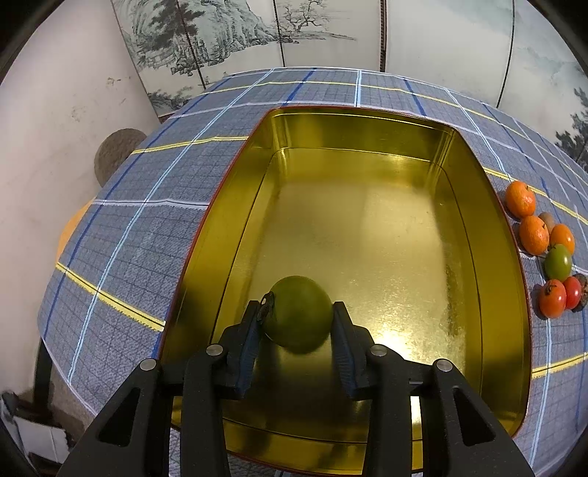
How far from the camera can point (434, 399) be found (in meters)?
0.051

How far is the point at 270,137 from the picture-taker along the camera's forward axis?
0.593ft

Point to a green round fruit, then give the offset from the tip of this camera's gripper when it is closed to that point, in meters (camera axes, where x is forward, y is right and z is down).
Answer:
(300, 312), offset (-0.032, 0.003, -0.006)

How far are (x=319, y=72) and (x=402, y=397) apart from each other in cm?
53.9

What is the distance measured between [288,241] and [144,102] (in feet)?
5.582

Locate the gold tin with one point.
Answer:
(235, 206)

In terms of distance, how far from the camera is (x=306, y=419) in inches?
3.80

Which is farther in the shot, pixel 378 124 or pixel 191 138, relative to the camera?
pixel 191 138

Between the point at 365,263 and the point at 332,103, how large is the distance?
256 mm

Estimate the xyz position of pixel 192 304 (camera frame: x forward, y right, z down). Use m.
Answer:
(0.110, -0.055, 0.030)

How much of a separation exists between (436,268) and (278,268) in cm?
10.9

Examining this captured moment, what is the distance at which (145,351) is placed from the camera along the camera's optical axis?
12.4 centimetres

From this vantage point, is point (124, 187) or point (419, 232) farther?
point (124, 187)

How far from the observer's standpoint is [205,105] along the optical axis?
1.099 ft

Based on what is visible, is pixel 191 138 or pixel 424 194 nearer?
pixel 424 194

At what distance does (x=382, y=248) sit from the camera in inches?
5.77

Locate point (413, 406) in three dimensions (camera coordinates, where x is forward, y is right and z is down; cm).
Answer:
(9.3, 6.9, 9.2)

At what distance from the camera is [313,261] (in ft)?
0.483

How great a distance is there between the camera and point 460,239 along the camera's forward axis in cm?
14.3
